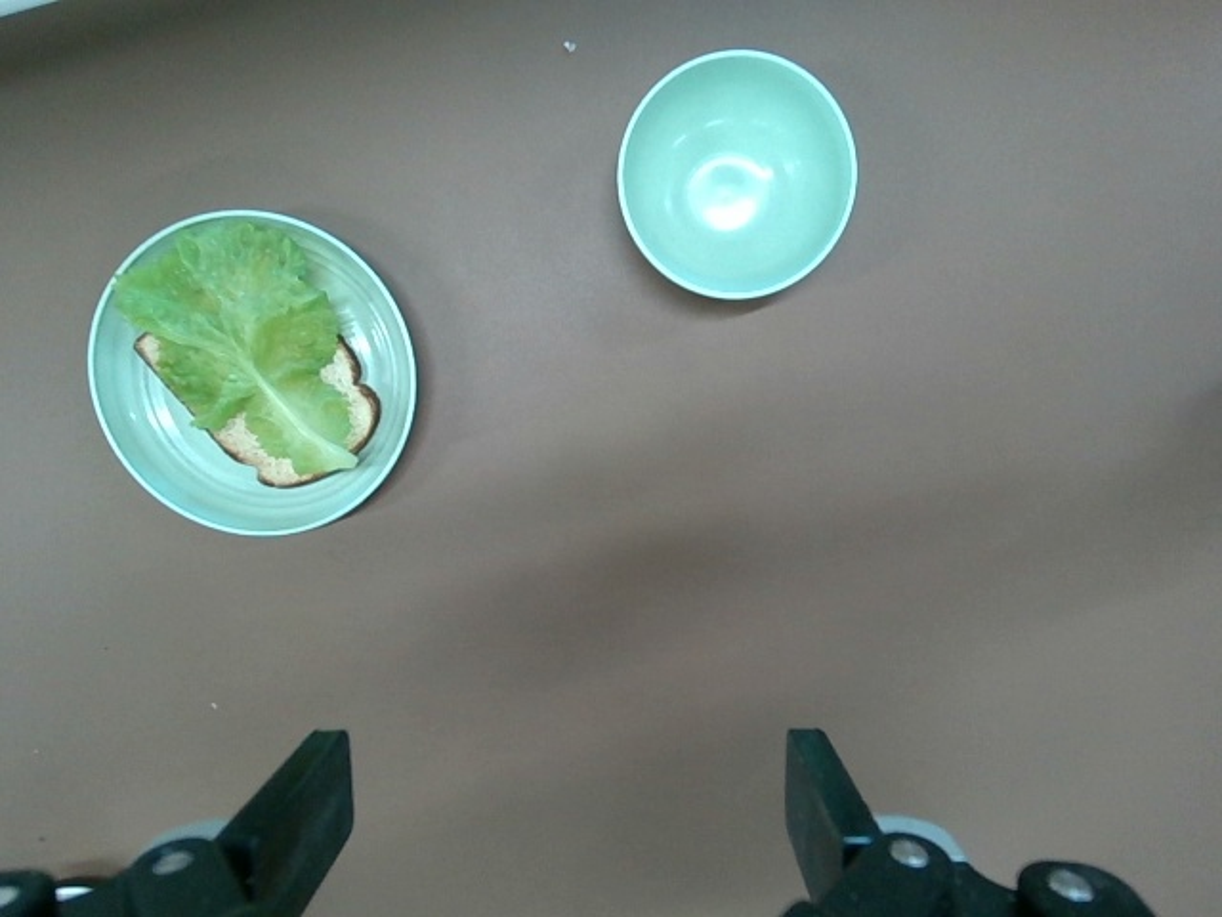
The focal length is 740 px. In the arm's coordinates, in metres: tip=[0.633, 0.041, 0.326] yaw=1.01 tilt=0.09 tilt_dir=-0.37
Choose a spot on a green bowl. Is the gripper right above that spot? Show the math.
Green bowl: at (736, 176)
Where the gripper would land: (592, 474)
Gap right in the image ≈ 0.094 m
Gap up in the image ≈ 0.185 m
Image right, in the arm's axes = (cos(yaw), sin(yaw)) = (cos(1.01), sin(1.01)) = (0.532, 0.847)
Image up, in the arm's axes = (-sin(yaw), cos(yaw)) = (-0.847, 0.532)
Move = gap right × image right + gap up × image up = 0.094 × (0.532, 0.847) + 0.185 × (-0.847, 0.532) = (-0.107, 0.178) m
New position = tip + move = (0.633, 0.041) + (-0.107, 0.178) = (0.526, 0.219) m
Length of the move = √((-0.107)² + 0.178²) = 0.208 m
Lined up (within 0.02 m)? 0.208 ≥ 0.02, so no
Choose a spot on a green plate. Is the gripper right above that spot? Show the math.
Green plate: at (172, 457)
Where the gripper would land: (592, 474)
Gap right in the image ≈ -0.266 m
Gap up in the image ≈ 0.022 m
Image right, in the arm's axes = (cos(yaw), sin(yaw)) = (cos(1.01), sin(1.01)) = (0.532, 0.847)
Image up, in the arm's axes = (-sin(yaw), cos(yaw)) = (-0.847, 0.532)
Move = gap right × image right + gap up × image up = -0.266 × (0.532, 0.847) + 0.022 × (-0.847, 0.532) = (-0.160, -0.214) m
New position = tip + move = (0.633, 0.041) + (-0.160, -0.214) = (0.473, -0.173) m
Length of the move = √((-0.160)² + (-0.214)²) = 0.267 m
Lined up (within 0.02 m)? 0.267 ≥ 0.02, so no
